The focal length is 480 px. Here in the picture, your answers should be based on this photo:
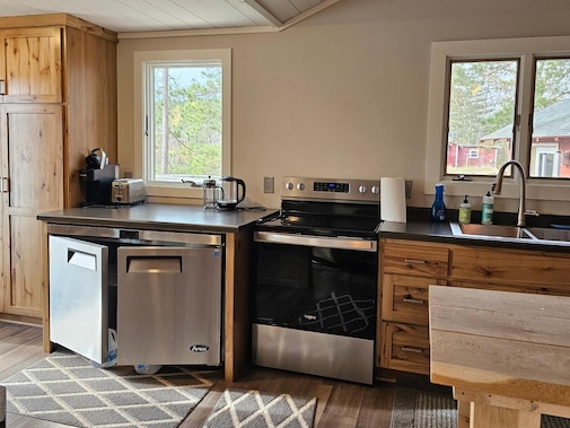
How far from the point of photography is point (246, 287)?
2.74 meters

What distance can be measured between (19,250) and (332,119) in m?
2.26

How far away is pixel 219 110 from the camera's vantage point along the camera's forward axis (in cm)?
335

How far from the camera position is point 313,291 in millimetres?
2608

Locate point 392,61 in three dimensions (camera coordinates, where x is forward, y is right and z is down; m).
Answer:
(2.92, 0.66, -0.94)

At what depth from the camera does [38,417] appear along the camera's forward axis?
7.30ft

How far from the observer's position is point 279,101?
3165mm

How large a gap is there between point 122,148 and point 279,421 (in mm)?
2274

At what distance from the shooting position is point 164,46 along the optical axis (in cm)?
337

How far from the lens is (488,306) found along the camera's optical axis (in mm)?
1500

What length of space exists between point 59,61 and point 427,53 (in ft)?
7.53

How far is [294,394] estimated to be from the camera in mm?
2498

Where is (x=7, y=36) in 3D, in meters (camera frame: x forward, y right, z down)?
(3.05, -1.82, -1.16)

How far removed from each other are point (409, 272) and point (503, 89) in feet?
4.15

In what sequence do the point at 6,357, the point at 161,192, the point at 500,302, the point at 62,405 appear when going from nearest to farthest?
the point at 500,302
the point at 62,405
the point at 6,357
the point at 161,192

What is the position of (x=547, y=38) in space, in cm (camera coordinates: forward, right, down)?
(264, 146, -97)

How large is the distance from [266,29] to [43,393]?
2.50 metres

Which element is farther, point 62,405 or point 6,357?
point 6,357

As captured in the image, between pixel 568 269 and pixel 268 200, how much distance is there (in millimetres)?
1783

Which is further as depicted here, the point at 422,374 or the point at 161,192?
the point at 161,192

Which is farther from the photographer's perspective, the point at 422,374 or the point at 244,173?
the point at 244,173

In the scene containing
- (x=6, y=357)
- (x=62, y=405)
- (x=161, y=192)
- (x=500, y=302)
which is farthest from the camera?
(x=161, y=192)

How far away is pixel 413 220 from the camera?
294cm
